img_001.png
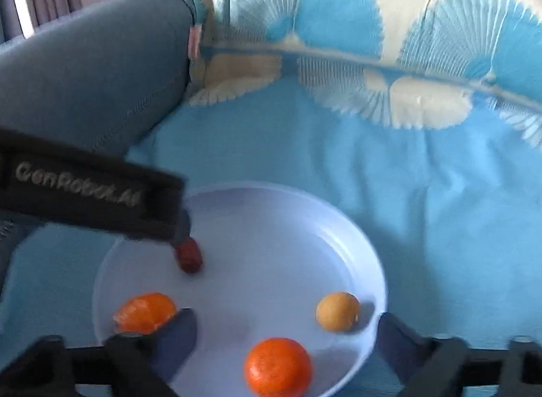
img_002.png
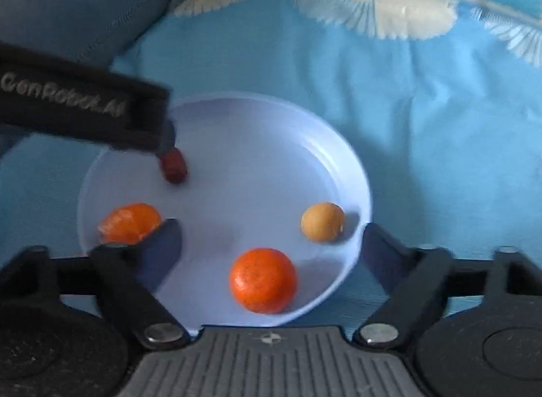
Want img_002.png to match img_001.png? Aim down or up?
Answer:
up
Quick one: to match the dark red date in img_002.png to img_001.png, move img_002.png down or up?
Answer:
down
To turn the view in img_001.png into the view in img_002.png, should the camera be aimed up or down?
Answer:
down
